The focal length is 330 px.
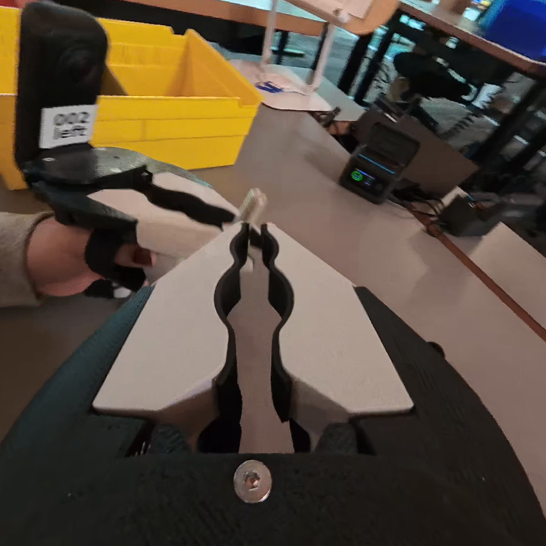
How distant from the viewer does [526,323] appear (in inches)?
16.43

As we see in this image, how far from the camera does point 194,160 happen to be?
1.319 ft

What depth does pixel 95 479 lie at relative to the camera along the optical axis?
0.168 feet

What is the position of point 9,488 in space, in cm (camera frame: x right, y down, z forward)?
(-4.3, 3.4, 5.3)

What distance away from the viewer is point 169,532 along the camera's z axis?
0.047 m

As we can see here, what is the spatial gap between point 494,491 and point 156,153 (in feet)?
1.283

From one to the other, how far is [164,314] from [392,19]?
2389mm

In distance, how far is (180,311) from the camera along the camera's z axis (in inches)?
3.42

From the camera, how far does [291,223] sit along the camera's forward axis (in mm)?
408

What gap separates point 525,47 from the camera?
1403 mm

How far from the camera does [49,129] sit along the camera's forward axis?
195mm

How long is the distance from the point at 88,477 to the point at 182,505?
1.6 cm

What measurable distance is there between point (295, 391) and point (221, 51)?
3.841 feet

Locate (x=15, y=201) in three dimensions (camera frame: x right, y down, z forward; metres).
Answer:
(-0.255, -0.072, 0.305)

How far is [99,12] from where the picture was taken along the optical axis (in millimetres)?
563

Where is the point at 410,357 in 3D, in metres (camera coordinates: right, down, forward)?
(0.031, 0.019, 0.078)

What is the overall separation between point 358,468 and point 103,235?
176 millimetres
